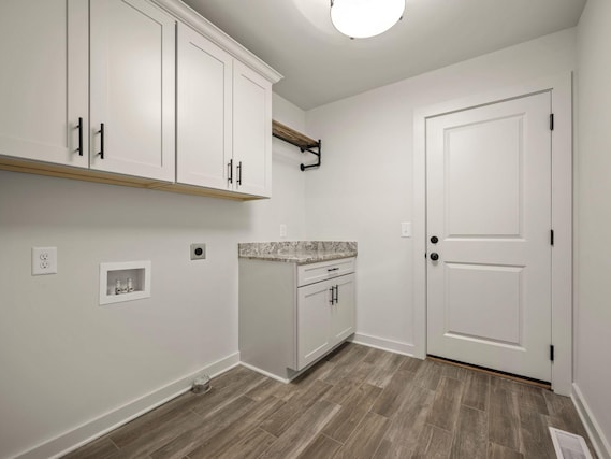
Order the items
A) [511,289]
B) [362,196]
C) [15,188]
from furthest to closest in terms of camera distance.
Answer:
[362,196] → [511,289] → [15,188]

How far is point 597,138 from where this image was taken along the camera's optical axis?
4.55 ft

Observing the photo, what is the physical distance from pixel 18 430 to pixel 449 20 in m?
3.20

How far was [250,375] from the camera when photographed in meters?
2.06

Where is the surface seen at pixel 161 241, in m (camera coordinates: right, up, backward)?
(-0.93, -0.08, -1.78)

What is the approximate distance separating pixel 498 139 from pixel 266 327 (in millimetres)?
2261

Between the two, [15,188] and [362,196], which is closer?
[15,188]

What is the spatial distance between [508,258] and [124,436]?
105 inches

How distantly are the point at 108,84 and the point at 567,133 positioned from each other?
2.69 m

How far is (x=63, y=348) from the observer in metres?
1.38

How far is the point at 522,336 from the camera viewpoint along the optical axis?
1.88 m

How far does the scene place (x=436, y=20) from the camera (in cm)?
170

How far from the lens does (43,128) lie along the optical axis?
109 cm

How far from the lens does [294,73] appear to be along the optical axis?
7.65 ft

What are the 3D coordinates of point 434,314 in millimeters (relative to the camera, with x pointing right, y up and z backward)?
(1094, -717, -2226)

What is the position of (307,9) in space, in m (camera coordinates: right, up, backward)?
(0.02, 1.34, -1.63)

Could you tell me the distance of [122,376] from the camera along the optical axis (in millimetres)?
1575

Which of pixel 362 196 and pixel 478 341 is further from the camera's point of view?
pixel 362 196

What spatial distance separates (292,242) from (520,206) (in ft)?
6.44

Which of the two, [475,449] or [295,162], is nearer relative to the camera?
[475,449]

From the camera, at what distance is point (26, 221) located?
1.28m

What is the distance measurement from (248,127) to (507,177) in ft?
6.36

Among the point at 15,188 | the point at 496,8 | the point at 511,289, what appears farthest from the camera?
the point at 511,289
